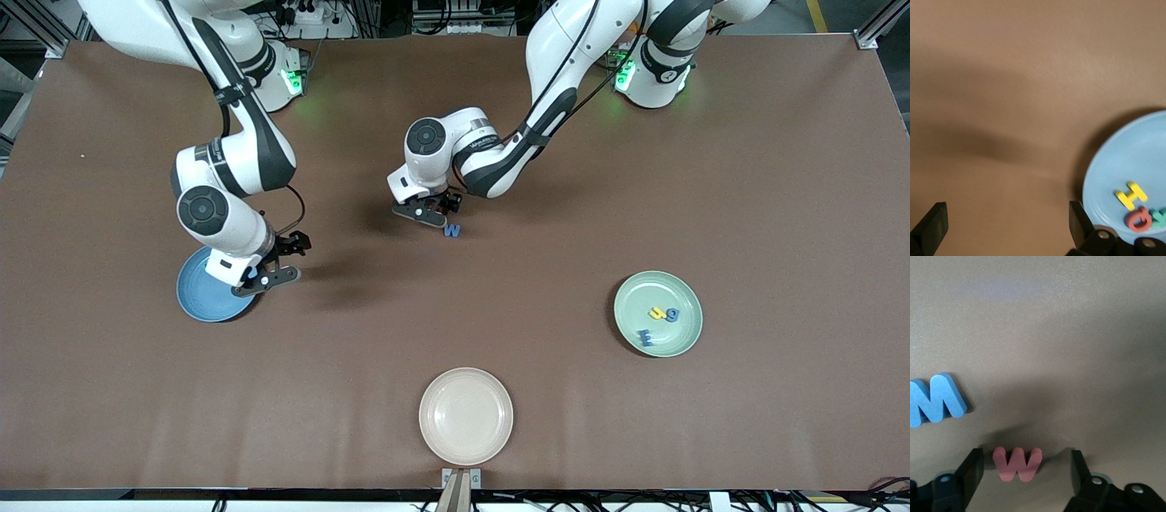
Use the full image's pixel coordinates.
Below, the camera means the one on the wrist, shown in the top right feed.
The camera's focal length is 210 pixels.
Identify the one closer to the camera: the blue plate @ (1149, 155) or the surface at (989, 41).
the surface at (989, 41)
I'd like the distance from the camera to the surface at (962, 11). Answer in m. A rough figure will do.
~0.21m
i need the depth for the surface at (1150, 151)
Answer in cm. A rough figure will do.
~27cm
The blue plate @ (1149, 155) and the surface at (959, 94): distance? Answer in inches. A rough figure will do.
~10in
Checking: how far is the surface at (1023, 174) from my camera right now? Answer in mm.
~266mm
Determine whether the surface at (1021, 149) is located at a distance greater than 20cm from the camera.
yes
